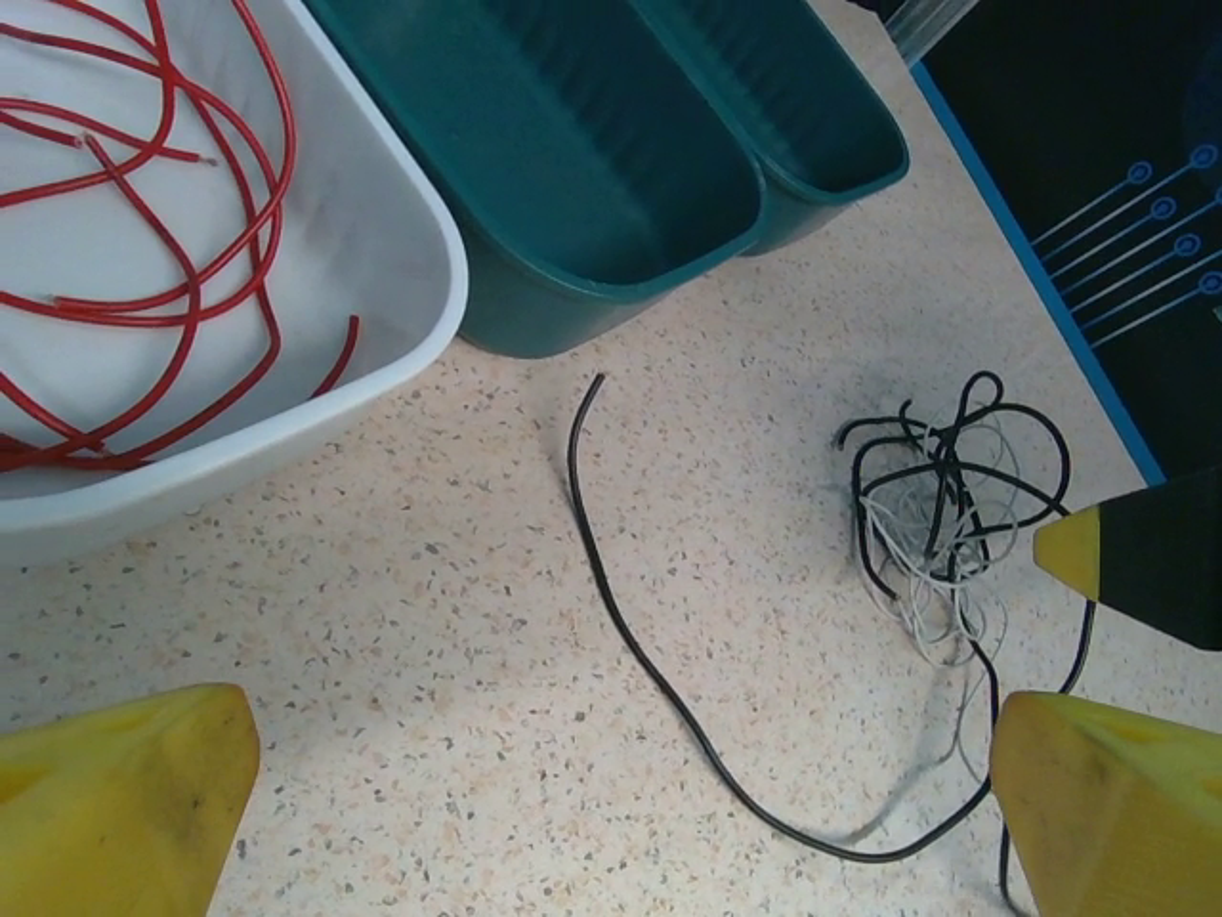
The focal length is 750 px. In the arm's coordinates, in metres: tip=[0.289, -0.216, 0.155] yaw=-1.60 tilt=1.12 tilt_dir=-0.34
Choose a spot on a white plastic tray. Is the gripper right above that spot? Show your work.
White plastic tray: pixel (371, 249)
Spot straight below the gripper: (335, 821)
Gap right in the picture ~ -0.032 m (measured in the arm's xy plane; from this camera angle, the point appears right of the landing spot)
Gap up in the picture ~ 0.164 m
Picture right, in the arm's axes = (cos(yaw), sin(yaw)) = (cos(-1.60), sin(-1.60)) = (-0.029, -1.000)
Picture up, in the arm's axes = (-sin(yaw), cos(yaw)) = (1.000, -0.029)
Move = gap right * picture right + gap up * picture up = -0.032 * (-0.029, -1.000) + 0.164 * (1.000, -0.029) = (0.165, 0.027) m
Target = tip + move = (0.289, -0.216) + (0.165, 0.027) = (0.454, -0.189) m
Distance to move = sqrt(0.165**2 + 0.027**2) = 0.167 m
Lined up (within 0.02 m)? 0.167 >= 0.02, so no
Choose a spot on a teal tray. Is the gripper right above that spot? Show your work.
Teal tray: pixel (596, 182)
Spot straight below the gripper: (335, 821)
Gap right in the picture ~ 0.065 m
Gap up in the picture ~ 0.288 m
Picture right, in the arm's axes = (cos(yaw), sin(yaw)) = (cos(-1.60), sin(-1.60)) = (-0.029, -1.000)
Picture up, in the arm's axes = (-sin(yaw), cos(yaw)) = (1.000, -0.029)
Move = gap right * picture right + gap up * picture up = 0.065 * (-0.029, -1.000) + 0.288 * (1.000, -0.029) = (0.286, -0.073) m
Target = tip + move = (0.289, -0.216) + (0.286, -0.073) = (0.575, -0.289) m
Distance to move = sqrt(0.286**2 + (-0.073)**2) = 0.295 m
Lined up (within 0.02 m)? 0.295 >= 0.02, so no
